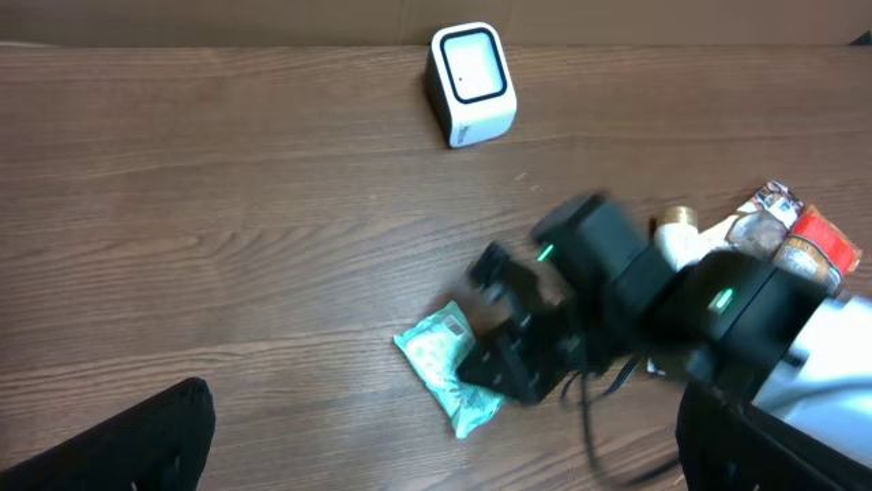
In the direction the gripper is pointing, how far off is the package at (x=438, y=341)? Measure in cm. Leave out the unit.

31.4

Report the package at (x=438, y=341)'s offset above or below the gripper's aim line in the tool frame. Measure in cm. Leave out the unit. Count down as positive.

23.0

